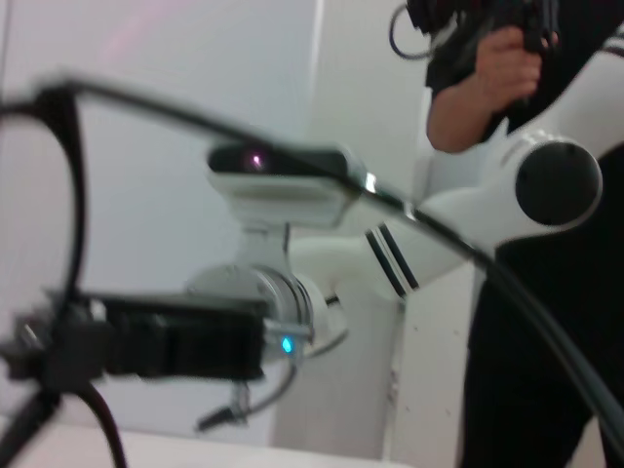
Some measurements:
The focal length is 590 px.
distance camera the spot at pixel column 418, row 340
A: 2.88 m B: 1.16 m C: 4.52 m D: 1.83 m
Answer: D
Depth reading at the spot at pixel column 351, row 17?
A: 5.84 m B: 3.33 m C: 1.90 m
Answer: C
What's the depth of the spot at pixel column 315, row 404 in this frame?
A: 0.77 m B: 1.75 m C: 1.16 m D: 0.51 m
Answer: B
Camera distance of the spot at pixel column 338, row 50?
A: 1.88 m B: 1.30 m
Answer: A
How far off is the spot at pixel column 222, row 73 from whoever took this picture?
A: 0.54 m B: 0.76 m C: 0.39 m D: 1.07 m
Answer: B
